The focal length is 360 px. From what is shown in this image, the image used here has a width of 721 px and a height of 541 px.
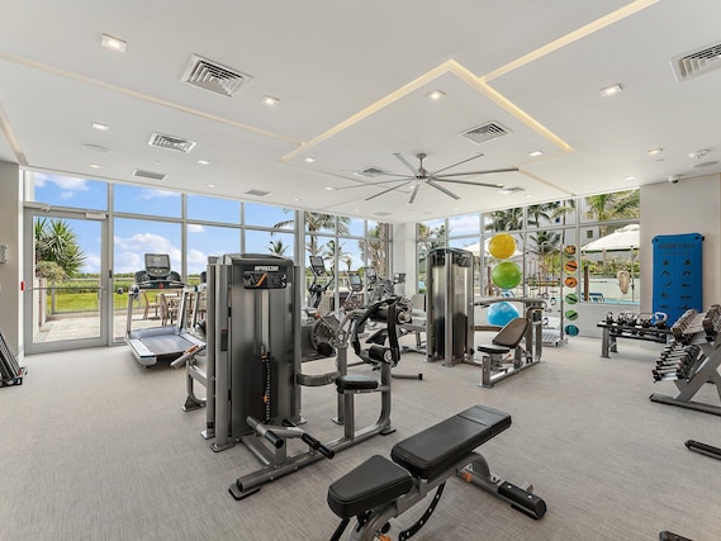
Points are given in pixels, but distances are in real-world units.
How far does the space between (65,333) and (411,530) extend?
24.2 feet

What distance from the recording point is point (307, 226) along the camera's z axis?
32.2 ft

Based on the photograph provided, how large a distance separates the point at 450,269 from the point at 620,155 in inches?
116

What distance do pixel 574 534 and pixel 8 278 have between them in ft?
24.3

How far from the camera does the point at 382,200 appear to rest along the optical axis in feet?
27.6

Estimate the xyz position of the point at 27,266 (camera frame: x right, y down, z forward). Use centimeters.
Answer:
(-574, -7, 625)

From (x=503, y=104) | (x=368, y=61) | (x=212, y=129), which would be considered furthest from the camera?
(x=212, y=129)

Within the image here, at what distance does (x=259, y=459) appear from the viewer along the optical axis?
271cm

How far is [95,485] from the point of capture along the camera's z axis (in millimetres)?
2432

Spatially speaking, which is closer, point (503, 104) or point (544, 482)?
point (544, 482)

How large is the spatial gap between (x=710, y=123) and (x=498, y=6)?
3.52 m

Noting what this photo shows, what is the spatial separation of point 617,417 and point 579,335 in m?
5.32

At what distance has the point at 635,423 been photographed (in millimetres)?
3340

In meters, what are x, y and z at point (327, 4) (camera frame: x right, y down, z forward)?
(-0.22, -1.77, 2.37)

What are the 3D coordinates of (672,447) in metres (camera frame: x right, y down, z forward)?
(2.56, 1.46, 2.88)

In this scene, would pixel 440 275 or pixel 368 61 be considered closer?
pixel 368 61

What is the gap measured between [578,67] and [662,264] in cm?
541

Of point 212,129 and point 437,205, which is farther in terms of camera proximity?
point 437,205

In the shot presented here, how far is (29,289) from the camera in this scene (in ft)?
20.3

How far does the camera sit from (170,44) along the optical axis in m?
2.79

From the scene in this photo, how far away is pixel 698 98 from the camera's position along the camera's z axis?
3468 mm

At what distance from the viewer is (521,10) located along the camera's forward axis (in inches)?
94.5

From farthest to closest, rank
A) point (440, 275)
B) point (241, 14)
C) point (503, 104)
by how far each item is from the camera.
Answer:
point (440, 275) > point (503, 104) > point (241, 14)
